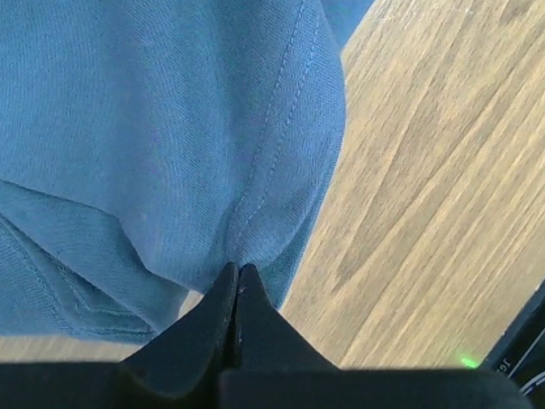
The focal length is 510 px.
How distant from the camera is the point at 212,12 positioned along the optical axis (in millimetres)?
147

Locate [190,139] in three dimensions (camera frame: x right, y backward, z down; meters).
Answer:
(-0.025, -0.154, -0.020)

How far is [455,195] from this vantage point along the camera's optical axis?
0.712 feet

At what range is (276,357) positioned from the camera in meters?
0.081

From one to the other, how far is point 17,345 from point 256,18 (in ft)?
0.440

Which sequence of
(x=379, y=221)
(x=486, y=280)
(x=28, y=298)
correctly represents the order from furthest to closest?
(x=486, y=280) > (x=379, y=221) > (x=28, y=298)

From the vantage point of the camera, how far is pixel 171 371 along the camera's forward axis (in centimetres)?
7.4

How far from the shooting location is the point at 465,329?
9.82 inches

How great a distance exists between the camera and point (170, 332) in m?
0.093

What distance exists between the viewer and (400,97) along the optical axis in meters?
0.192

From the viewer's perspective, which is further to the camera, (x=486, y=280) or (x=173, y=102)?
(x=486, y=280)

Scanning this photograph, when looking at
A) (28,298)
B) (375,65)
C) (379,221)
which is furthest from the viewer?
(379,221)

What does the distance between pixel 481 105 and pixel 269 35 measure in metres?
0.104

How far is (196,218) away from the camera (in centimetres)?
15.9

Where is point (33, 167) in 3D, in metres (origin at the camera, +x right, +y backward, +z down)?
(-0.072, -0.152, -0.011)

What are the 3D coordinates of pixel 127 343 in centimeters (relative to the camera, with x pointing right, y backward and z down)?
(-5.1, -17.6, 4.8)

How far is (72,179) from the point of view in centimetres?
15.7

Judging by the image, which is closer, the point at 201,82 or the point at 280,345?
the point at 280,345

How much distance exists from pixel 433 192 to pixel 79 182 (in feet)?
0.453

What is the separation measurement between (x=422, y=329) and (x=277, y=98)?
0.474ft

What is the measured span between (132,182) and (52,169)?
0.024 meters

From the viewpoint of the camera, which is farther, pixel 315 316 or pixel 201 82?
pixel 315 316
